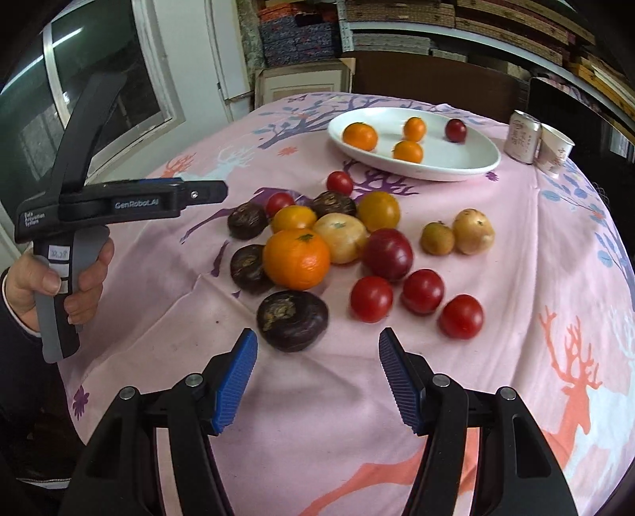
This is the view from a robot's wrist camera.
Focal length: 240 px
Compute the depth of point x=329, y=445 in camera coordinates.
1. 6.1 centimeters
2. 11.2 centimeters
2
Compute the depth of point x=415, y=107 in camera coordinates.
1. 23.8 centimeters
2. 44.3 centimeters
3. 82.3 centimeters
2
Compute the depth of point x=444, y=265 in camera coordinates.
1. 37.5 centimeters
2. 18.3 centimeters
2
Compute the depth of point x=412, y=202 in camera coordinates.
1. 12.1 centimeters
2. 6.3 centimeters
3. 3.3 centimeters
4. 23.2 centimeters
4
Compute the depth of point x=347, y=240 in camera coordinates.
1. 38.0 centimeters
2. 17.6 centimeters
2
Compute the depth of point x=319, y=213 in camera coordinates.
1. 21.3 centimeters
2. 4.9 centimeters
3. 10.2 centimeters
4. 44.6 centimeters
1
